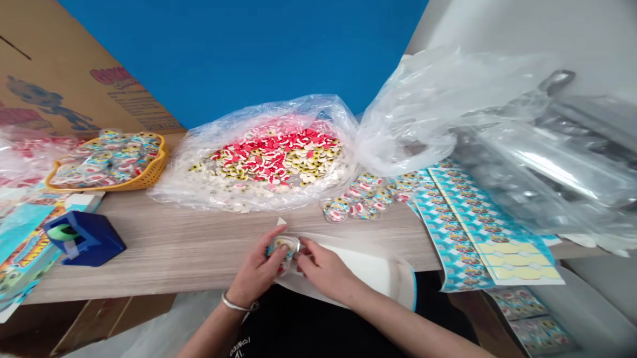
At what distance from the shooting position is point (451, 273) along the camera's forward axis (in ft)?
1.200

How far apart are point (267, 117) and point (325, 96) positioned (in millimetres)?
159

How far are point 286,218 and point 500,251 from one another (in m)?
0.465

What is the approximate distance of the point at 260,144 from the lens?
47.5 cm

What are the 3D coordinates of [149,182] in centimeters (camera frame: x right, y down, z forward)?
(-44.1, 1.2, 39.7)

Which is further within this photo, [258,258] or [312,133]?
[312,133]

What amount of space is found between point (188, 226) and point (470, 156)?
30.12 inches

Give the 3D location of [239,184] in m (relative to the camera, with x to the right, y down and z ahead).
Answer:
(-0.213, 0.020, 0.436)

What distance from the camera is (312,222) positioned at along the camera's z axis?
407mm

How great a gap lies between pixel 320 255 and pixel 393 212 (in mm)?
243

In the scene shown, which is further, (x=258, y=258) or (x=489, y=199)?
(x=489, y=199)

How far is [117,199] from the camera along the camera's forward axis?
405 mm

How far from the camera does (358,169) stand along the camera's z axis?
0.444 metres

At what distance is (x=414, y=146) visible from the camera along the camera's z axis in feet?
1.865

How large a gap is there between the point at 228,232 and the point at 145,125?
57.6cm

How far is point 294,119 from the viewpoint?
44.9cm

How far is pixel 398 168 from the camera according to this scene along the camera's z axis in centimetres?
45.4

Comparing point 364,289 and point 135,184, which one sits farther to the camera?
point 135,184

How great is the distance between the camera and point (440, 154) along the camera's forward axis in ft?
1.560

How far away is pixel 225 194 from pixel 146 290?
0.907 feet

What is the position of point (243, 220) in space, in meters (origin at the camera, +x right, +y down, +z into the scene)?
(-0.186, 0.135, 0.399)
